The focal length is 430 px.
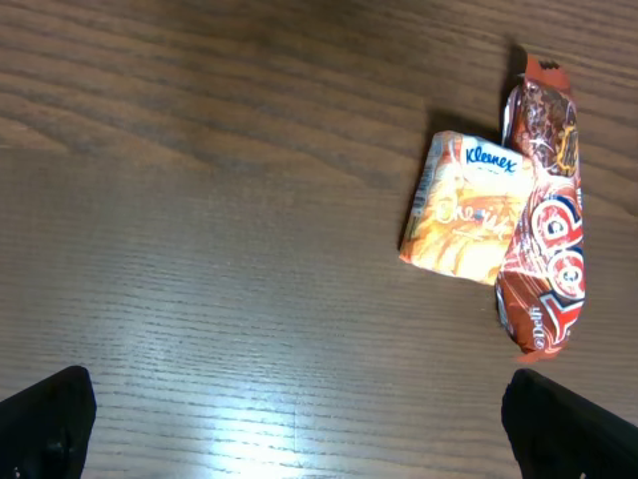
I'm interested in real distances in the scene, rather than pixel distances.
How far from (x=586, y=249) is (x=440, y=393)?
0.131 m

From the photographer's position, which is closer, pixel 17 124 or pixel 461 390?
pixel 17 124

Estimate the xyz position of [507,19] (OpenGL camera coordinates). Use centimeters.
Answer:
(10.8, 12.7, -25.4)

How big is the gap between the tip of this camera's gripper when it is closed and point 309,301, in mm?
158

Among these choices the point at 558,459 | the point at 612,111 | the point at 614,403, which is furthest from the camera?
the point at 614,403

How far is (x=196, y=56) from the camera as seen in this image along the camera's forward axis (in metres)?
0.224

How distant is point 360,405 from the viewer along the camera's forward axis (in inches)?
10.55

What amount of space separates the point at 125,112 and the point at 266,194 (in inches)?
3.38

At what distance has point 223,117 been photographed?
0.231m

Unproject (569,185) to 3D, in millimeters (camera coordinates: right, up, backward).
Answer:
(139, 30, -246)

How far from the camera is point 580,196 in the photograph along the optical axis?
278 mm

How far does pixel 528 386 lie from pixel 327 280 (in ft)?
0.556

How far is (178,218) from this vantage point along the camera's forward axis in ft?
0.766

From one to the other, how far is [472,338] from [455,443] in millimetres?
71

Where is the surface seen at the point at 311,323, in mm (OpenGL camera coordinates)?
(-5, -50, -256)

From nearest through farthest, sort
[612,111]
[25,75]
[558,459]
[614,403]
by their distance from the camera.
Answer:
[558,459]
[25,75]
[612,111]
[614,403]

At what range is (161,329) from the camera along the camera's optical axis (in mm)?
239

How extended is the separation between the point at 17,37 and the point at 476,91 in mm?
248

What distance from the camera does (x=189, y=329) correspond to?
0.795 feet

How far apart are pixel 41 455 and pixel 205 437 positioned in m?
0.190

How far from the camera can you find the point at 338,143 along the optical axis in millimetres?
244

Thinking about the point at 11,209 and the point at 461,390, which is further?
the point at 461,390

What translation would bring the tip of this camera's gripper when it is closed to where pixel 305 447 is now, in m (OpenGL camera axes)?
(-0.003, -0.094, -0.170)

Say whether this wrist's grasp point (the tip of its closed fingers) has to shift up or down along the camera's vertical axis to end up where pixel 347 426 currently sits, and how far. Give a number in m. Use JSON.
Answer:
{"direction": "down", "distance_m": 0.082}

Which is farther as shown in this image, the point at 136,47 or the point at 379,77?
the point at 379,77

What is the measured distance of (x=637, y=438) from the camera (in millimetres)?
66

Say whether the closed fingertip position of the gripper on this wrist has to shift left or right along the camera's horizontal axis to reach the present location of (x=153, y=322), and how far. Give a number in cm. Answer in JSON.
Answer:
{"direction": "left", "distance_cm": 8.7}
